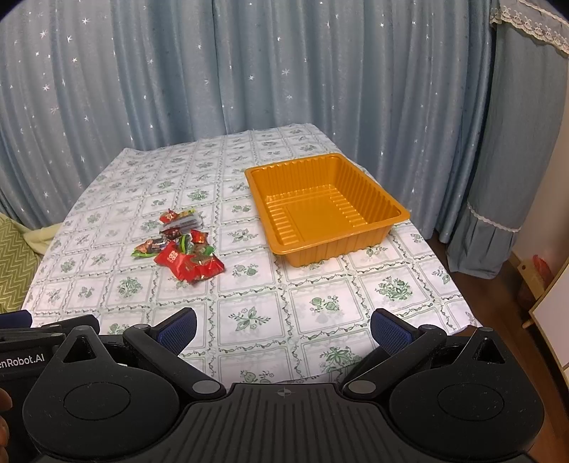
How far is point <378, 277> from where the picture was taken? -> 37.6 centimeters.
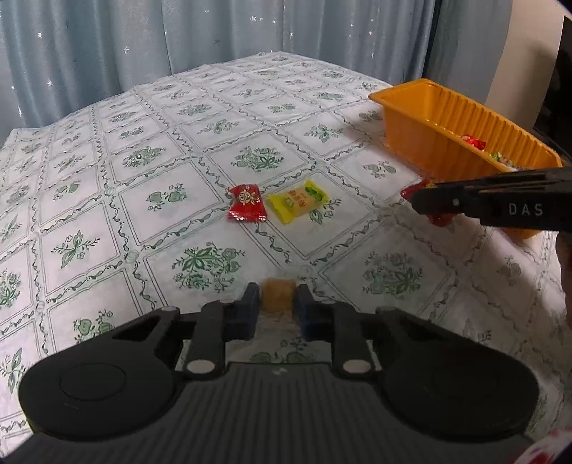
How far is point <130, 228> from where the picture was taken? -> 20.8 centimeters.
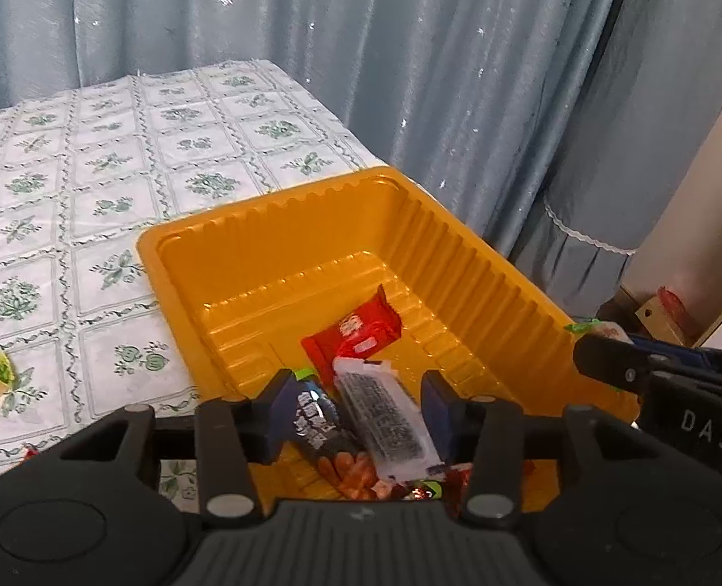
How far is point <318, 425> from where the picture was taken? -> 24.6 centimeters.
